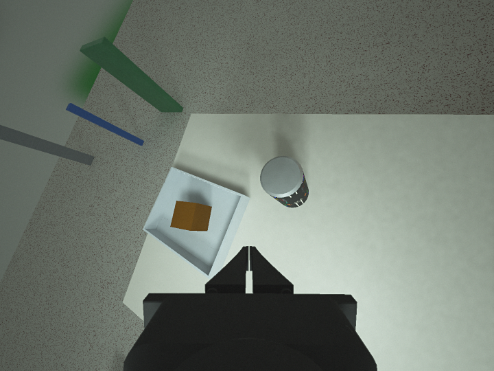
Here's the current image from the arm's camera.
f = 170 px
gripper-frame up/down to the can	up: 5 centimeters
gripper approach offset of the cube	23 centimeters
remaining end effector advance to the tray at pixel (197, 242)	27 centimeters
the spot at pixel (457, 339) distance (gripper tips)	33 centimeters
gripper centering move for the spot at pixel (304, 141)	right: 12 centimeters, up: 13 centimeters
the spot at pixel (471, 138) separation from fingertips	40 centimeters
